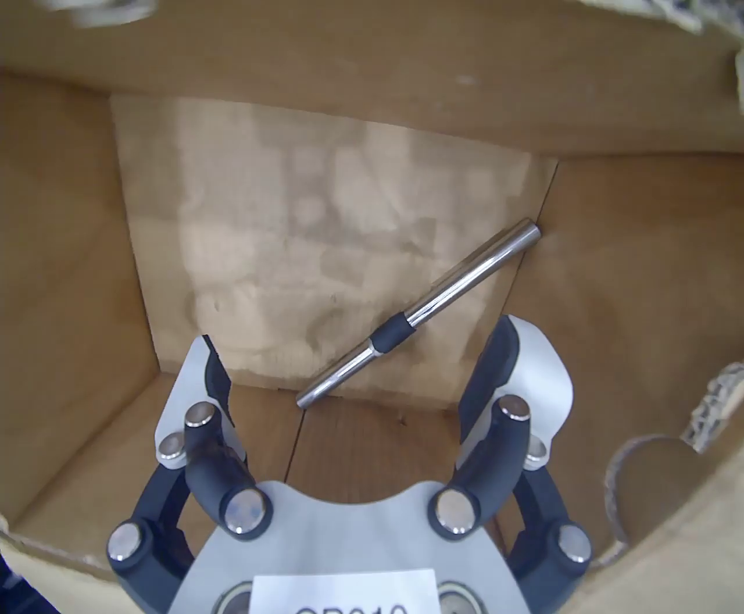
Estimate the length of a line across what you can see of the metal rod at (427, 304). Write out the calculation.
Real size ~ 22.7 cm
Edges: (297, 403), (535, 224)
Size in pixels = sqrt((535 - 297)**2 + (403 - 224)**2) = 298 px
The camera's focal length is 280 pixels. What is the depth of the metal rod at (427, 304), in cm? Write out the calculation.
Distance = focal length * real size / size in pixels = 280 * 22.7 / 298 = 21.3 cm
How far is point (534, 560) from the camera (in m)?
0.06
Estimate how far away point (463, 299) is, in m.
0.21
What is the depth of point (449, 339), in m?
0.23
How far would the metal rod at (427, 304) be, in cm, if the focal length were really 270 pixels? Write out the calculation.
Distance = focal length * real size / size in pixels = 270 * 22.7 / 298 = 20.6 cm
